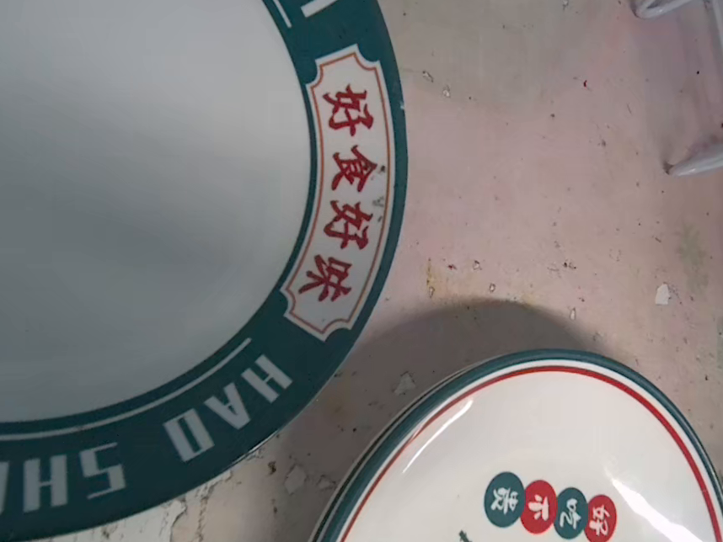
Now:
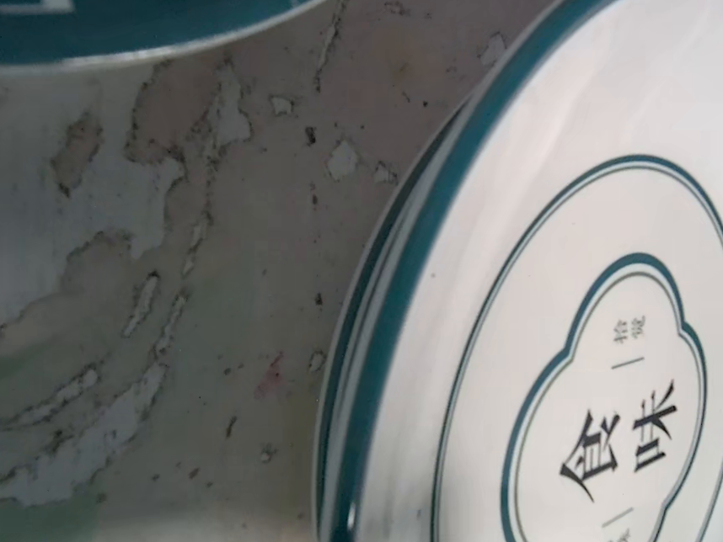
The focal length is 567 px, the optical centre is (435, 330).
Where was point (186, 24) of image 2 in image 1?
[184, 480]
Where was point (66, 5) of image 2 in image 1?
[122, 485]
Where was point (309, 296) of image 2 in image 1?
out of view
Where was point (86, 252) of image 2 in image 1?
out of view
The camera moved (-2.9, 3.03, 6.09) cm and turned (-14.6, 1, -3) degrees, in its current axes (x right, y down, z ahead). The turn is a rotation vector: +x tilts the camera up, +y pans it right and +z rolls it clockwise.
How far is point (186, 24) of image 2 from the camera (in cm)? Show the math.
Same point in image 1: (184, 480)
Lens distortion: small, but non-square pixels can throw off triangulation
Estimated depth: about 7.0 cm
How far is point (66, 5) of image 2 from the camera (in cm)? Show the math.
Same point in image 1: (122, 485)
Lens distortion: small, but non-square pixels can throw off triangulation
Estimated depth: about 6.5 cm
